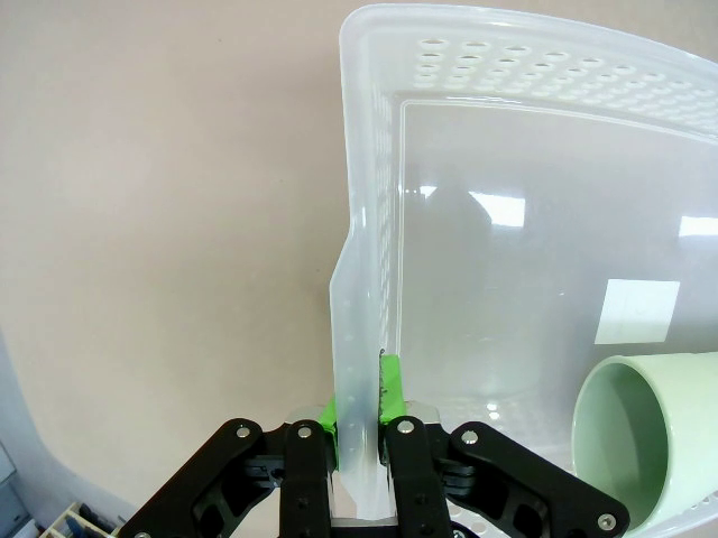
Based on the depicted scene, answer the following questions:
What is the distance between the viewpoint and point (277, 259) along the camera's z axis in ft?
0.759

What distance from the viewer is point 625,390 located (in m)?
0.193

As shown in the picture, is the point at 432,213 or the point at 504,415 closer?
the point at 432,213

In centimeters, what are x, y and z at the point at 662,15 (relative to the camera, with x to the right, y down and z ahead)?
(16.3, -14.0, 13.9)

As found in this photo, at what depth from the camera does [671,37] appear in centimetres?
14.2

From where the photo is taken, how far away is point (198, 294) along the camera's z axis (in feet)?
0.827

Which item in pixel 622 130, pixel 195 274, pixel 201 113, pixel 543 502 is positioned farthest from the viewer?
pixel 195 274

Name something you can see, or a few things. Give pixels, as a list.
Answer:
- mint cup (646, 437)

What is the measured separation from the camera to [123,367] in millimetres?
294

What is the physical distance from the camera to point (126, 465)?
345mm

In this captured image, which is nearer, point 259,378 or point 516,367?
point 516,367

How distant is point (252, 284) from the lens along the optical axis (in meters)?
0.240

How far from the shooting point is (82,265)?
272 millimetres

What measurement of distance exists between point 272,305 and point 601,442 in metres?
0.222

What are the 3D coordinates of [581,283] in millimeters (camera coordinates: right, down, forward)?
(125, 5, 205)

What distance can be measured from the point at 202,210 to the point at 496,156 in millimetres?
171

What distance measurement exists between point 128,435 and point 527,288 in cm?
36.4

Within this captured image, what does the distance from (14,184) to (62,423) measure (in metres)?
0.270
